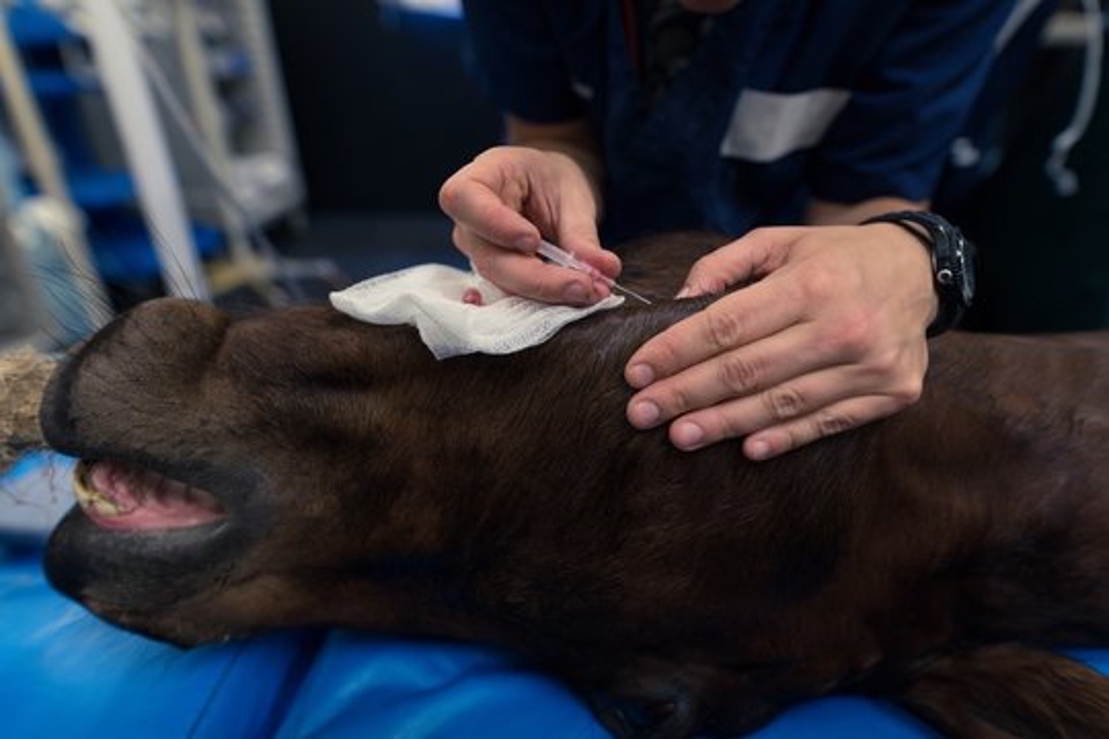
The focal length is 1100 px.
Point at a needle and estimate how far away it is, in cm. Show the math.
Location: (584, 267)
Edge pixels: (541, 245), (649, 302)
Apparent size = sqrt((649 - 541)^2 + (302 - 245)^2) = 122 px
Physical size: about 6.7 cm
Distance = focal length * physical size / apparent size = 1100 * 6.7 / 122 = 60.4 cm
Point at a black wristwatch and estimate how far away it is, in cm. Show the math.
Location: (943, 263)
Edge pixels: (916, 212), (964, 313)
Apparent size = sqrt((964 - 916)^2 + (313 - 212)^2) = 112 px
Physical size: about 6.5 cm
Distance = focal length * physical size / apparent size = 1100 * 6.5 / 112 = 63.8 cm
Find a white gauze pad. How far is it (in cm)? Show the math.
Location: (456, 315)
Edge pixels: (331, 294), (619, 304)
Apparent size = sqrt((619 - 331)^2 + (304 - 294)^2) = 288 px
Physical size: about 14.4 cm
Distance = focal length * physical size / apparent size = 1100 * 14.4 / 288 = 55.0 cm
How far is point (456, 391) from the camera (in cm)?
55.3
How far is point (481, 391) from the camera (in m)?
0.55
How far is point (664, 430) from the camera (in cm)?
55.1
